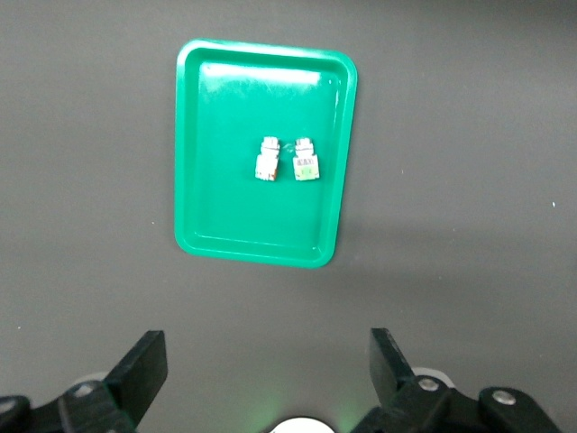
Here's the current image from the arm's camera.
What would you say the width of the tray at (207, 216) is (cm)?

26.2cm.

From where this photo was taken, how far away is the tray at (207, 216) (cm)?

59.5cm.

